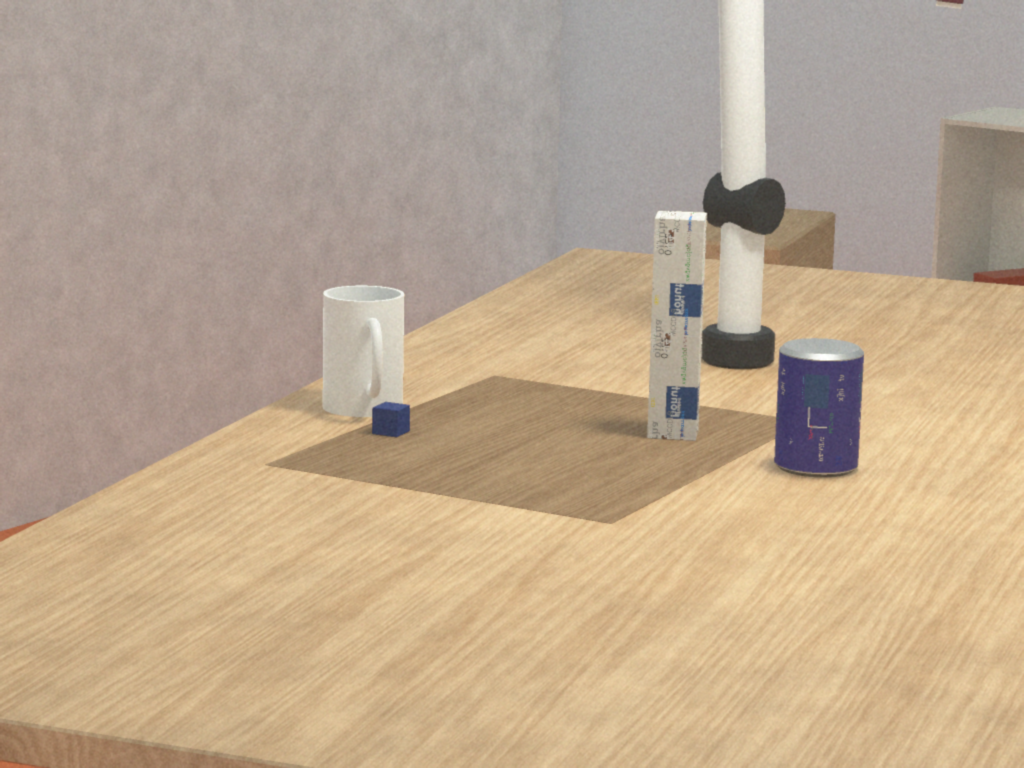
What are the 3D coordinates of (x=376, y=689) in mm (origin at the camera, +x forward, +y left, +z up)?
(1838, 91, -205)

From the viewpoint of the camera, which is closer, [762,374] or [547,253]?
[762,374]

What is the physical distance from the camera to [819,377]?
2371 millimetres

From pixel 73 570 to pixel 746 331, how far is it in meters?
0.94

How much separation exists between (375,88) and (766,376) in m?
3.32

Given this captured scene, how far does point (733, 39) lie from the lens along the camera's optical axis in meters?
2.73

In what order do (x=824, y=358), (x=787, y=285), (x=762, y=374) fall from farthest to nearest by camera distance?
(x=787, y=285) → (x=762, y=374) → (x=824, y=358)

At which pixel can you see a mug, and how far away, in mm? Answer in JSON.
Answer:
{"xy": [362, 349], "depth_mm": 2557}

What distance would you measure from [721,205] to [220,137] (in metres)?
2.95

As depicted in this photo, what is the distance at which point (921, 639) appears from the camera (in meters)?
1.97

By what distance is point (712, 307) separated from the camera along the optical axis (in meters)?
3.11

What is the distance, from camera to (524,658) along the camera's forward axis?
1.91 m

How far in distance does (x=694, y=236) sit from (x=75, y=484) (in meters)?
3.12

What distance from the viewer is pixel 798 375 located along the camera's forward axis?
2.38 m

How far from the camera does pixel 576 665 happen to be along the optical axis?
189.5 cm

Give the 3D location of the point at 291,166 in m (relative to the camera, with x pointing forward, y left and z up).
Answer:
(5.794, 0.465, 0.459)

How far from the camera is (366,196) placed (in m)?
6.02

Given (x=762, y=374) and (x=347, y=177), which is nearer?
(x=762, y=374)

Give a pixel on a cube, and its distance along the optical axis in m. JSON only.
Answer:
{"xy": [391, 419], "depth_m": 2.494}
